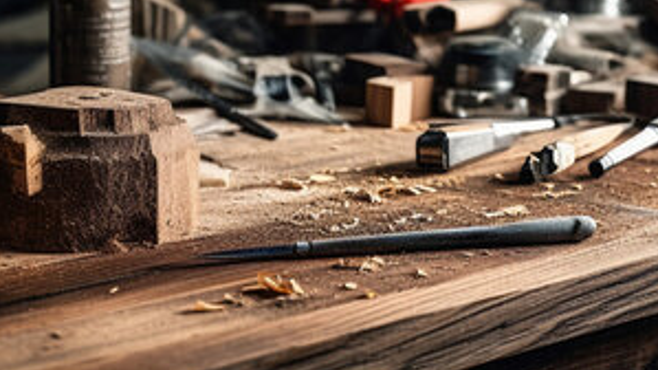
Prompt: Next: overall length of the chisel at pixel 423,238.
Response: Around 21 centimeters, longest side.

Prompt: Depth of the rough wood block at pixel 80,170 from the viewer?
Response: I'd say 101 centimeters.

